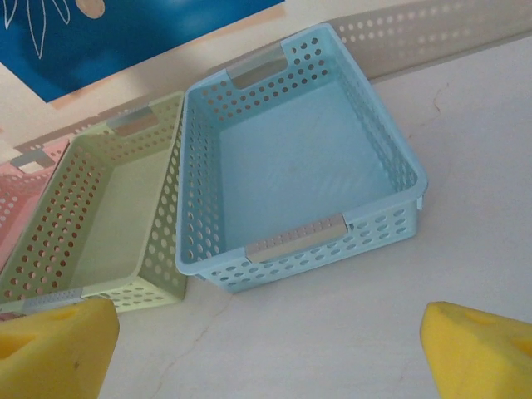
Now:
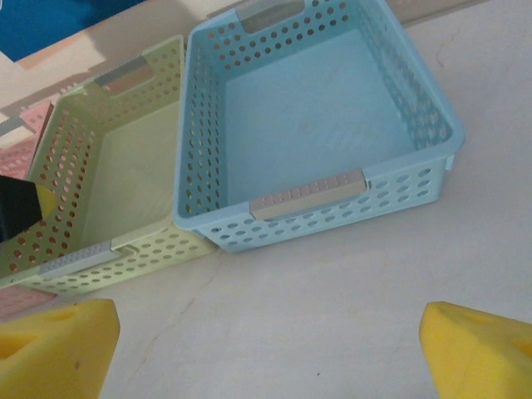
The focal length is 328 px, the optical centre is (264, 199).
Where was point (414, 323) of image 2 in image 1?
[415, 352]
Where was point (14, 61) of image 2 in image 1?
[47, 101]
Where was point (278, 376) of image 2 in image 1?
out of view
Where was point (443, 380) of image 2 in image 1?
on the gripper
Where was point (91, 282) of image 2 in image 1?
hidden
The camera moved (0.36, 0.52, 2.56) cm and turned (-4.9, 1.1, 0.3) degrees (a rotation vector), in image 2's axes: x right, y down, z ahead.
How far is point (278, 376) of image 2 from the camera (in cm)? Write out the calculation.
Same point in image 1: out of view, so can't triangulate
Depth: about 24.5 cm
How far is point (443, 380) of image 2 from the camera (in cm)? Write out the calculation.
Same point in image 1: it moves with the camera, so can't triangulate
Depth: about 8.4 cm
